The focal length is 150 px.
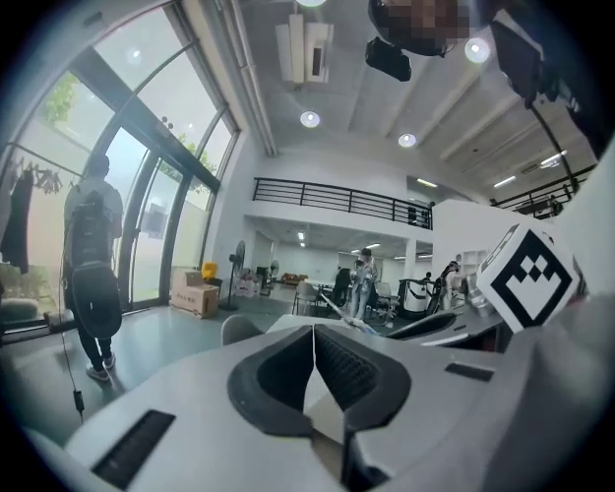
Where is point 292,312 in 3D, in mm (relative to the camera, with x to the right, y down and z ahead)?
(-330, 1483, 3125)

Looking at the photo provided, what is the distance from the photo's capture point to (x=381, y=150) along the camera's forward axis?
4405 mm

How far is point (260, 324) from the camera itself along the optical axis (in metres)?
2.258

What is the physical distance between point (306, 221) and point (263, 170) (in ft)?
7.561

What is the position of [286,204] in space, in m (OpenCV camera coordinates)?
(-0.584, -1.186, 4.091)

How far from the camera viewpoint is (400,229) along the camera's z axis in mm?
3995

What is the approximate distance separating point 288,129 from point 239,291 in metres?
5.493

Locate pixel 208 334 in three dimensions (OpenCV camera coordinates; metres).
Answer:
(-1.299, 1.146, 1.550)

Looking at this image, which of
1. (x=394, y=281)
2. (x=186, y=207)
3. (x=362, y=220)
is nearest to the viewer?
(x=186, y=207)

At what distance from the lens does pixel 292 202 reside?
4.299 metres

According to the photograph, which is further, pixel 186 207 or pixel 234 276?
pixel 234 276

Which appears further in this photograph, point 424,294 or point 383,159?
point 383,159

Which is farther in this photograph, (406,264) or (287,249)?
(287,249)

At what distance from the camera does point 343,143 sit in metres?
4.436

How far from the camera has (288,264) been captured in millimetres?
6642

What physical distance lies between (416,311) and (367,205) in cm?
328.8

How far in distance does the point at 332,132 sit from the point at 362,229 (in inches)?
144.35

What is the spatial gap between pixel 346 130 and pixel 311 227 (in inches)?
144.07

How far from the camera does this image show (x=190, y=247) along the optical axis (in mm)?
2568

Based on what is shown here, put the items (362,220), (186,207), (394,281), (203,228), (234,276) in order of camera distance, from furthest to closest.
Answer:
1. (394,281)
2. (362,220)
3. (234,276)
4. (203,228)
5. (186,207)

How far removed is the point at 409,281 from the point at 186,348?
441.7cm

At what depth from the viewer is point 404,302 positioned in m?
3.199

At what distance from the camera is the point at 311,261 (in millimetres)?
6646
